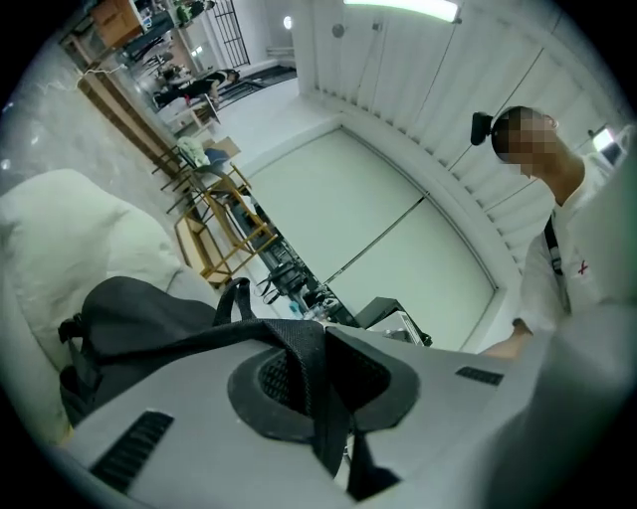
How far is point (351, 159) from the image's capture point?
6.226ft

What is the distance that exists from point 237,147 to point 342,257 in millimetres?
2166

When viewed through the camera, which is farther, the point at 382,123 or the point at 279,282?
the point at 382,123

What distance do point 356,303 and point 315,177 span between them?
159.9 centimetres

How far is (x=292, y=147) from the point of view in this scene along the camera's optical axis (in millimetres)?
1918

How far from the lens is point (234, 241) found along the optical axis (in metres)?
0.980

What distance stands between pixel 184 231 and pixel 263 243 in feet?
2.752

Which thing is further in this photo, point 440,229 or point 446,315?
point 440,229

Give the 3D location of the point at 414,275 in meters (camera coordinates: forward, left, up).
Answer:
(1.508, -1.050, -0.267)

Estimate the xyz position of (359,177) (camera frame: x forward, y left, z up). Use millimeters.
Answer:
(1815, -516, 977)

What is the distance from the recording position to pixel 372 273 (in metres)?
1.528

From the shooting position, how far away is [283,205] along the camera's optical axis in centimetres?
173.7

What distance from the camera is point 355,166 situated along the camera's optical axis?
6.112 feet

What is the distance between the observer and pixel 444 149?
1348 millimetres

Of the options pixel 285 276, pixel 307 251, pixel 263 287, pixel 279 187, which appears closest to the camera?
pixel 263 287

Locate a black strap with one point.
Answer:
(300,343)

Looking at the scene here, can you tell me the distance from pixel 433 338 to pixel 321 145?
2949 mm

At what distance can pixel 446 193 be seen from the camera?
149.9 centimetres
